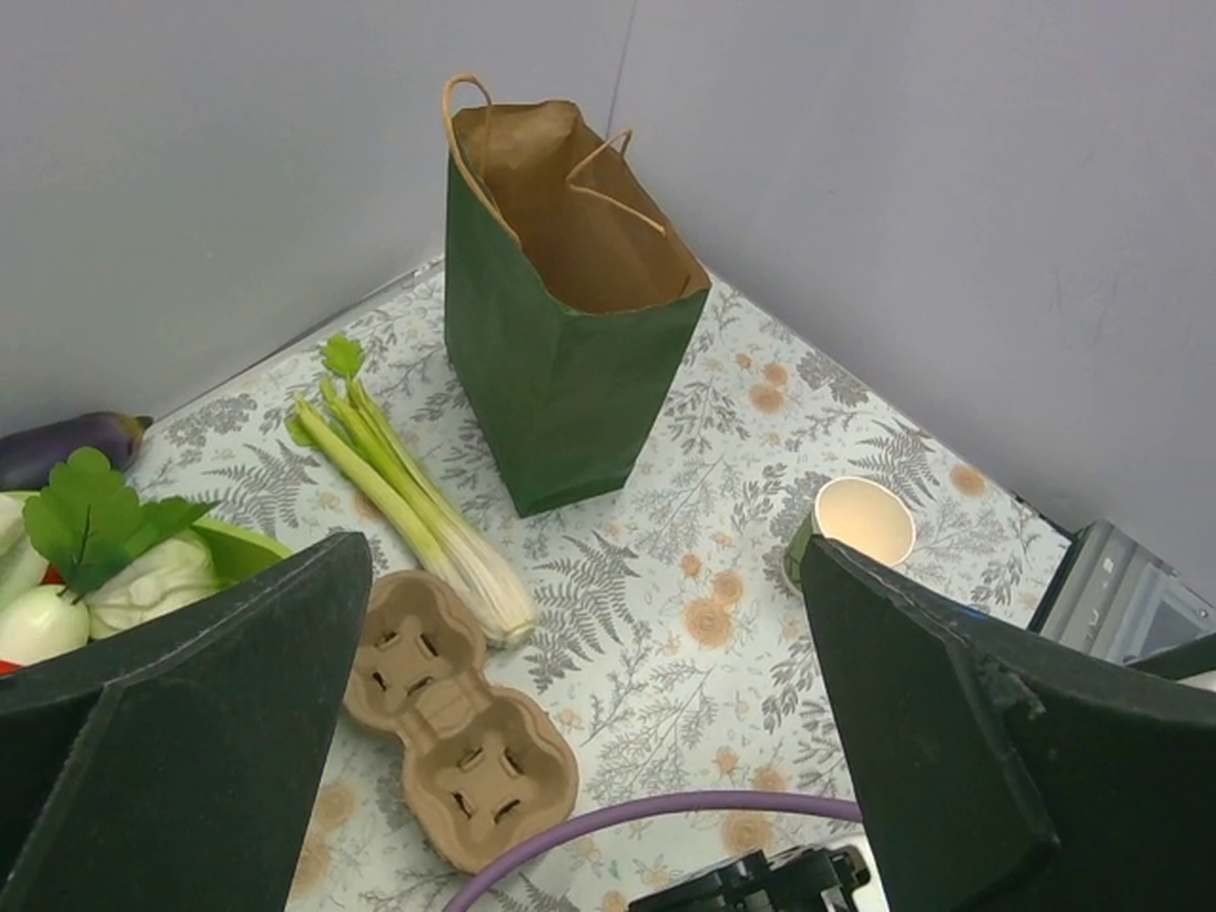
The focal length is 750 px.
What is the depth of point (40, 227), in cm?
49.6
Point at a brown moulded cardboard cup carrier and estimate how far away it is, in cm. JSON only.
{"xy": [491, 770], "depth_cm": 53.4}
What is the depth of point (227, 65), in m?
0.525
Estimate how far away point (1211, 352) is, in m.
0.654
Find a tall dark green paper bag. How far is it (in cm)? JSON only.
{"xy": [525, 346], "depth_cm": 53.5}
